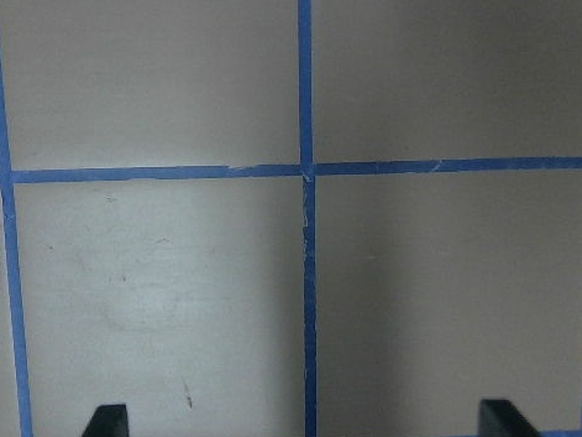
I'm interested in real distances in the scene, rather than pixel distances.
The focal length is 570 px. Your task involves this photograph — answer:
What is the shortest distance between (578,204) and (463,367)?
16.4 cm

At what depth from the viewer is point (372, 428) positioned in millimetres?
502

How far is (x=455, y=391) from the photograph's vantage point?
1.649 ft

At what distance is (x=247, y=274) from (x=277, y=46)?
18.3 cm

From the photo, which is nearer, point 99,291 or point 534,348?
point 99,291

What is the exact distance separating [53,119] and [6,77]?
47 mm

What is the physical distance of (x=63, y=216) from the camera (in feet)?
1.472

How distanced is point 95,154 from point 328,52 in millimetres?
199

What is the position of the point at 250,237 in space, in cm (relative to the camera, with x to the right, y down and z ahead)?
(-3.3, 1.5, 46.5)

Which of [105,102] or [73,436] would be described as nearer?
[105,102]

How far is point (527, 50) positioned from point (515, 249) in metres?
0.160

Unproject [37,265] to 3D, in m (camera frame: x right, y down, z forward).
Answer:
(-0.205, 0.038, 0.454)

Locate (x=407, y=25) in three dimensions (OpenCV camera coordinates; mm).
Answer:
(90, -149, 447)

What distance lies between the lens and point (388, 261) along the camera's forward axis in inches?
18.82

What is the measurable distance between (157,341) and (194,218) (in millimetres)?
108

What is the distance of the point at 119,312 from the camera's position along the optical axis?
0.466 meters

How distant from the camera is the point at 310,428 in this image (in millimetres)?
497

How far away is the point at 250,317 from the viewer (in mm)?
476

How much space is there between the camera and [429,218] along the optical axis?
47.5cm

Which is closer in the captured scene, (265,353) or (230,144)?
(230,144)

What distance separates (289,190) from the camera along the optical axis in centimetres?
46.1
